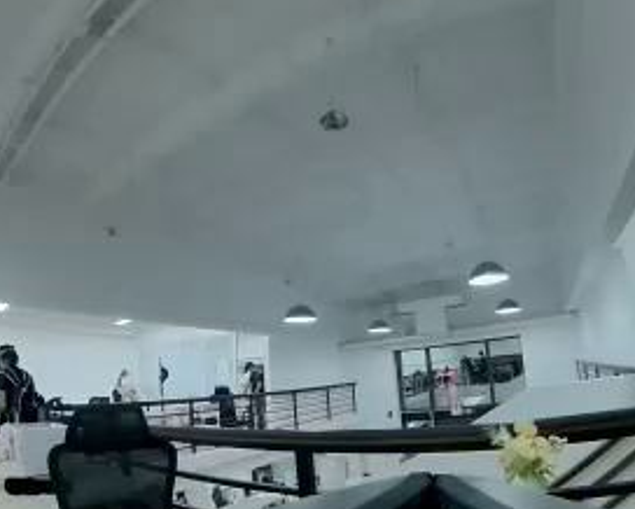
Check whether the distance from the camera to the surface at (297, 150) exceeds 30 feet. (yes/no) -> No.
Check whether the distance from the camera to the surface at (232, 29) exceeds 14 feet. (yes/no) -> No.
Check whether the distance from the camera to the surface at (157, 304) exceeds 7 feet. (yes/no) -> Yes.
